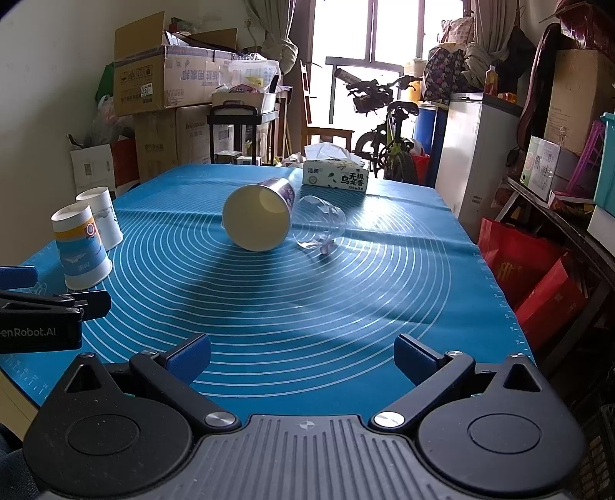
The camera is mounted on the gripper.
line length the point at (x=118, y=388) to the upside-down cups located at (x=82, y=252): 26.3 centimeters
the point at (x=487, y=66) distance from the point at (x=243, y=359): 201.6 centimeters
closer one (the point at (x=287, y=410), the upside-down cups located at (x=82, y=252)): the point at (x=287, y=410)
